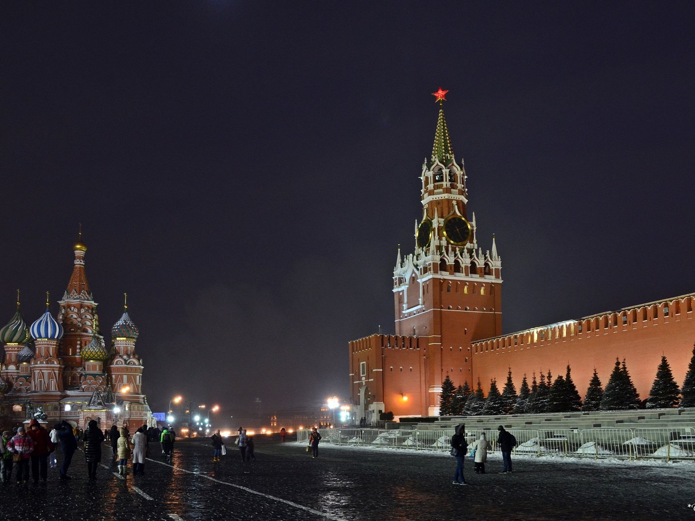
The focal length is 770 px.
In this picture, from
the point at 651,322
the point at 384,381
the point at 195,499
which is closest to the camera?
the point at 195,499

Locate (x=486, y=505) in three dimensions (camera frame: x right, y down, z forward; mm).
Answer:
(1799, 3164, 9900)

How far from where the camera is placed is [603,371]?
37905 millimetres

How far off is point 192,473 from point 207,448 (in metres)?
16.7

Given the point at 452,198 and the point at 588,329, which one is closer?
the point at 588,329

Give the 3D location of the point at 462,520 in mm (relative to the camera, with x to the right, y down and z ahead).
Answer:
(1284, 2897, 8547)

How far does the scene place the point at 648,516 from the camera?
8645 mm

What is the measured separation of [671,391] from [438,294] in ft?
82.5

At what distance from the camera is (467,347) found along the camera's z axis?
175 feet

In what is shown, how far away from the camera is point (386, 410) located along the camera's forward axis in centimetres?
5100

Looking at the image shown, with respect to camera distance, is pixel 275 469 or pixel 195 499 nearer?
pixel 195 499

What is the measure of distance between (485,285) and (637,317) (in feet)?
65.9

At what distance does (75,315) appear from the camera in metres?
69.6

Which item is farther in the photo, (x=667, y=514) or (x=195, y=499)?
(x=195, y=499)

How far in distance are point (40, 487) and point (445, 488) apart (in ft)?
22.4

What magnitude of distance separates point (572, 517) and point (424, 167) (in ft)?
173

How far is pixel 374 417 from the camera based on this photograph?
50544mm

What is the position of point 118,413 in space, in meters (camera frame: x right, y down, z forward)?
(-19.26, 12.88, 65.00)

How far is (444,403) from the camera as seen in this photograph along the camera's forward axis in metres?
46.2

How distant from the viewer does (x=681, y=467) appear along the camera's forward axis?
15.3 meters

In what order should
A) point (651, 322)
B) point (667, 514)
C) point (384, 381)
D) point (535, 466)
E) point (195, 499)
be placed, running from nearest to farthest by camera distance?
point (667, 514) → point (195, 499) → point (535, 466) → point (651, 322) → point (384, 381)

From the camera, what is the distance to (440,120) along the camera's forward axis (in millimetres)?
61473

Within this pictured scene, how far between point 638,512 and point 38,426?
10.5 metres
